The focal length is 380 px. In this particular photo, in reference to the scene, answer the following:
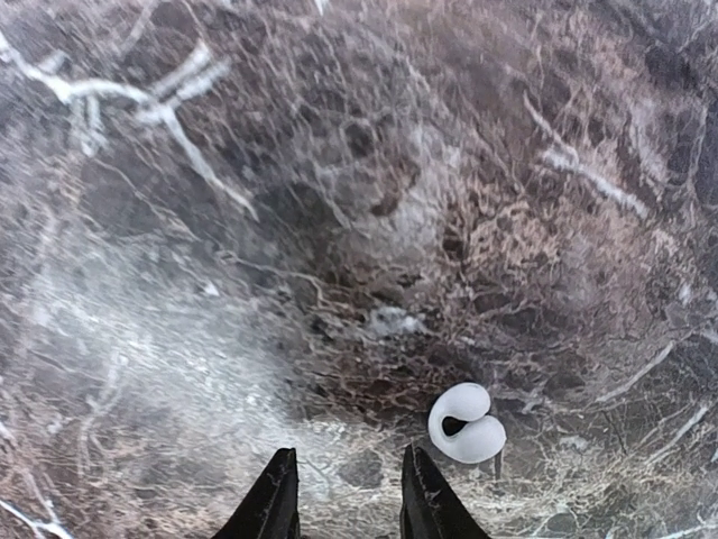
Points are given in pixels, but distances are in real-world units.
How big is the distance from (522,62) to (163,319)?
0.459 feet

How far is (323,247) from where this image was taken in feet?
0.358

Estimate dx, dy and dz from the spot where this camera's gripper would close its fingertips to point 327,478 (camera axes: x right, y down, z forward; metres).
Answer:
(-0.008, 0.021, 0.028)

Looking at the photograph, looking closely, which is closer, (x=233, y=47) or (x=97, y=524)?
(x=233, y=47)

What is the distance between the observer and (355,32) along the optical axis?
9.9 centimetres

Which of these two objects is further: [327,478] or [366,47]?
[327,478]

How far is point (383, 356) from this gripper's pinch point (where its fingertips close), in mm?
35

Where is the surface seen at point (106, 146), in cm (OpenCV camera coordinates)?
(-8.0, -4.1, 10.5)

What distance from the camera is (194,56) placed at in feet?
0.330

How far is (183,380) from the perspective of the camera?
11.6 centimetres

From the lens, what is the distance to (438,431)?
0.114 m

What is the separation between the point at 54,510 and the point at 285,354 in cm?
16.6

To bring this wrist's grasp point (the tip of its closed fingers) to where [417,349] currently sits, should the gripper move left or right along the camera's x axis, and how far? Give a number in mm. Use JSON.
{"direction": "right", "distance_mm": 21}

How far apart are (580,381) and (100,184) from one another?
0.177 m

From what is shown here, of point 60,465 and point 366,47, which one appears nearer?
point 366,47

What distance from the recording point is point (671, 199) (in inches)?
4.11

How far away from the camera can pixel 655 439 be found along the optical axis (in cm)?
12.0

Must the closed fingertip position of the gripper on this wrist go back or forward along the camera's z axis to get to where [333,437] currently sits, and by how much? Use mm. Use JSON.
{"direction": "forward", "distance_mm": 25}

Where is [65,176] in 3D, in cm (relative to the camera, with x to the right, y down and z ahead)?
(-9.8, -3.3, 10.6)

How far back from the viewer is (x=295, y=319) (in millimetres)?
113

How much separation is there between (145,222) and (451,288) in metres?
0.096

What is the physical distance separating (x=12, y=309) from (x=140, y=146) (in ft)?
0.295

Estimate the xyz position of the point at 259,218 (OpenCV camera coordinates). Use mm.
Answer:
(-25, -15, 108)

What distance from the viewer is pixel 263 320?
0.370 ft

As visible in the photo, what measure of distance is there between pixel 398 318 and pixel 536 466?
3.25 inches
